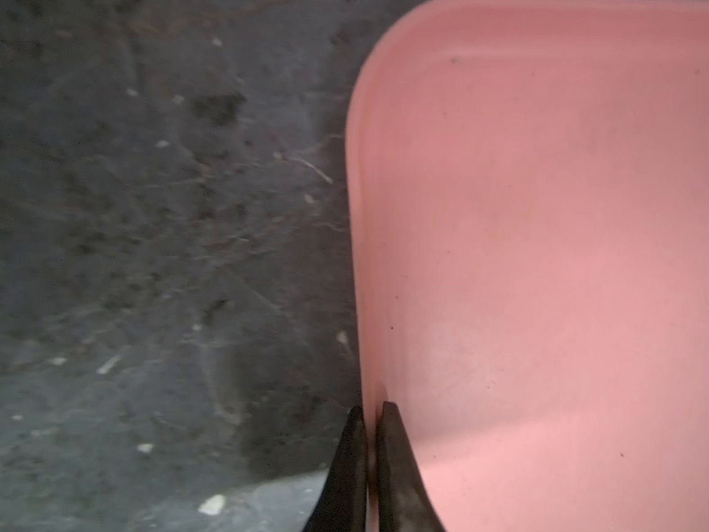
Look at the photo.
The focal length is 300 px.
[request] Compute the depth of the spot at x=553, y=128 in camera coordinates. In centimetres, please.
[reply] 8.4 cm
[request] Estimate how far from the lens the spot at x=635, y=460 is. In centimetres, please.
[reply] 10.0 cm
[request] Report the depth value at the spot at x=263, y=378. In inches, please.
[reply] 3.7 in
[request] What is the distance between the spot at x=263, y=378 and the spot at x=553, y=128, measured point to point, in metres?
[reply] 0.111 m
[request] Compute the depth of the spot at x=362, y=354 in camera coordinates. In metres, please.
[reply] 0.094 m
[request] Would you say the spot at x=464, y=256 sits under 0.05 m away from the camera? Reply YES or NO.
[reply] NO
